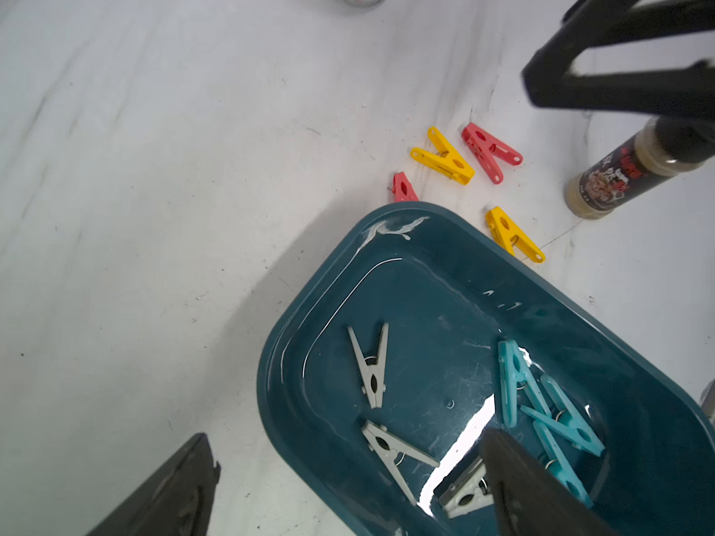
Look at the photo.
Point to a grey clothespin.
(463,492)

need distance the spot at (265,290) to the spot at (246,525)
148 mm.

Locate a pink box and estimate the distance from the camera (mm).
Not in view.

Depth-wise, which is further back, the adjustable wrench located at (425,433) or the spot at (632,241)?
Not in frame.

